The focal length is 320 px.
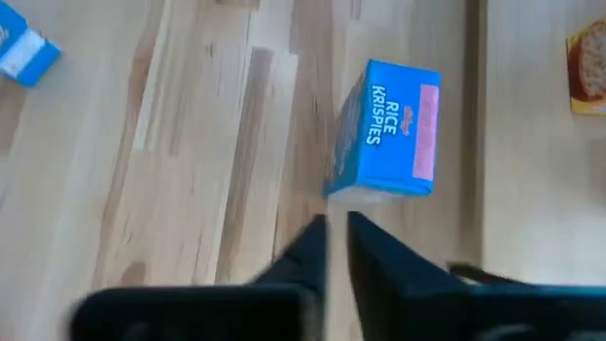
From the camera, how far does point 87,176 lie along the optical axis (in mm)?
267

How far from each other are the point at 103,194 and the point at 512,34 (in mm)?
382

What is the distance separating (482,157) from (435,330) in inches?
9.93

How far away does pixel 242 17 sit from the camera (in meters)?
0.304

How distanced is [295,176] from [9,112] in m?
0.248

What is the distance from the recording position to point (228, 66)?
29.5 centimetres

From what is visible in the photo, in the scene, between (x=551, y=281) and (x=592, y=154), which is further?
(x=592, y=154)

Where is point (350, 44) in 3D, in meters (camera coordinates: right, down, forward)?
(0.047, -0.125, 0.310)

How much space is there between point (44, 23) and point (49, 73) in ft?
0.157

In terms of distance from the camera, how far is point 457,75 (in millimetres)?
315

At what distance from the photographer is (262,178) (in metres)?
0.281

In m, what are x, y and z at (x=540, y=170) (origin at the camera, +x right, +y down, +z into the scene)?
(0.198, 0.000, 0.257)

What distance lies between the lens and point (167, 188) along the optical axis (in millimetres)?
272

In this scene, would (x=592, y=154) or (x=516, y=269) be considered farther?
(x=592, y=154)

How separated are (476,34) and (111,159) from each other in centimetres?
37.5

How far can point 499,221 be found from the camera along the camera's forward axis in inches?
9.73

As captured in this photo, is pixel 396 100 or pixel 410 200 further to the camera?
pixel 410 200

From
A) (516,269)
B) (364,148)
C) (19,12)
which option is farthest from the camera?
(19,12)

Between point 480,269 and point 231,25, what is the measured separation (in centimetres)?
30.6

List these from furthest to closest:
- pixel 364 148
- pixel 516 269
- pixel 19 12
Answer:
pixel 19 12, pixel 516 269, pixel 364 148

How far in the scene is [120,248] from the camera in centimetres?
26.1

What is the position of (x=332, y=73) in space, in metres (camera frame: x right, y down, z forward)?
(0.028, -0.094, 0.303)

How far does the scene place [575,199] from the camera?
25.5 cm
